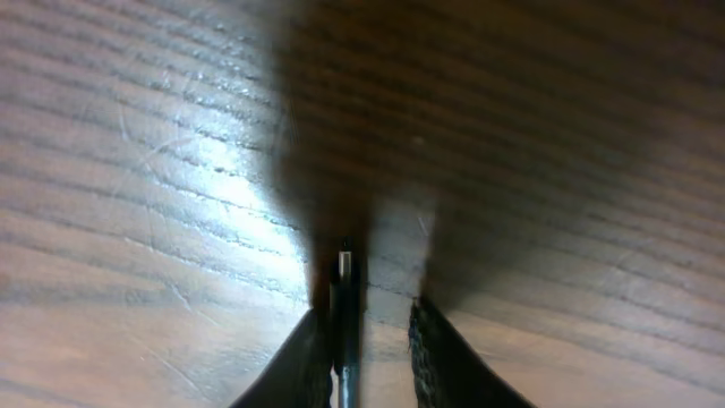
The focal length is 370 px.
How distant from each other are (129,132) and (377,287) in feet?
0.200

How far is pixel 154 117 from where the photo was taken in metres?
0.065

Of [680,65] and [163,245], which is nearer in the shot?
[680,65]

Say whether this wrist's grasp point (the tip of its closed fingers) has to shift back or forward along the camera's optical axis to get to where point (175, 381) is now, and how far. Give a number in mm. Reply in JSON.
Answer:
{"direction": "forward", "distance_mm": 18}

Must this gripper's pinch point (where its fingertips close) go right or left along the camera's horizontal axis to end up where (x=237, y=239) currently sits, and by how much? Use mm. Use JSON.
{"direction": "left", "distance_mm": 27}

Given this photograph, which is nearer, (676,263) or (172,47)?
(172,47)

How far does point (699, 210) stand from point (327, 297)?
0.081 metres

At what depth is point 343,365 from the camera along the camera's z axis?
0.326 ft

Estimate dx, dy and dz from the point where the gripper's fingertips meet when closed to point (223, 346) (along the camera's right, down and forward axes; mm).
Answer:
(-37, 5, 7)

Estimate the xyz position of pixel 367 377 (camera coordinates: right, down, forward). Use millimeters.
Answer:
(3, 51, 107)

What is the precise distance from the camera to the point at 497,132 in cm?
6.6

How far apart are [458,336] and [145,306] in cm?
7.7

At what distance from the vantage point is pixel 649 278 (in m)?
0.085

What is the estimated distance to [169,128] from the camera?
0.218 feet

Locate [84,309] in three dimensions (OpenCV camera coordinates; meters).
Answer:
(-0.072, 0.028, 0.095)

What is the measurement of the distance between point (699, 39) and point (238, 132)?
0.251 ft

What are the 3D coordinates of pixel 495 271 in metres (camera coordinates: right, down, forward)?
(0.031, 0.016, 0.084)

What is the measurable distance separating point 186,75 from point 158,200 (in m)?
0.028

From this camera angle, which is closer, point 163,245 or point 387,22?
point 387,22

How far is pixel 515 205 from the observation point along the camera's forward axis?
0.074 metres

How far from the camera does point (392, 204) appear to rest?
2.94 inches

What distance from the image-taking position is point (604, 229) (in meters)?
0.077

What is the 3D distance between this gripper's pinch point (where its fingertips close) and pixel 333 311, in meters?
0.011

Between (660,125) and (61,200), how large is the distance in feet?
0.382

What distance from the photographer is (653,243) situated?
0.079 meters
